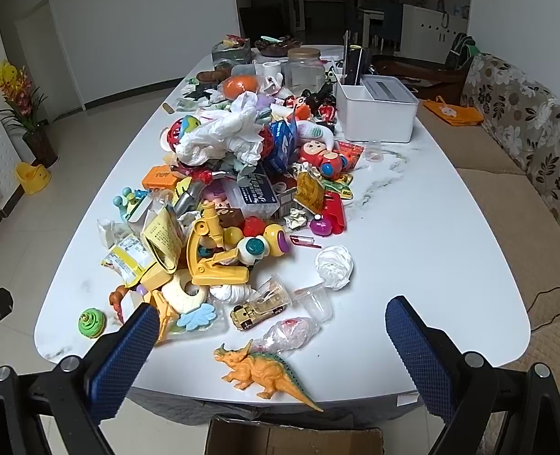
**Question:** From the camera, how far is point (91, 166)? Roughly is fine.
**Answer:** About 201 cm

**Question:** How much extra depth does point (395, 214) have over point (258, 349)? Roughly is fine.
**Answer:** About 14 cm

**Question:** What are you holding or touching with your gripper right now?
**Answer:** I'm not holding or touching anything.

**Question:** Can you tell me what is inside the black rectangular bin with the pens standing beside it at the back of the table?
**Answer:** The bin at the back of the table with pens beside it is white, not black, and I can't see what is inside it.

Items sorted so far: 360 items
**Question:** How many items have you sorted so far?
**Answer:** I have sorted 360 items so far.

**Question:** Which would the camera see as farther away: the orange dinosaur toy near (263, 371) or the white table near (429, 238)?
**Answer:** The white table

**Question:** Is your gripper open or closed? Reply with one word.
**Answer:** Open

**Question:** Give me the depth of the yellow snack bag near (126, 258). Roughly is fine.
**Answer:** About 37 cm

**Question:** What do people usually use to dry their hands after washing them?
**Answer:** A towel

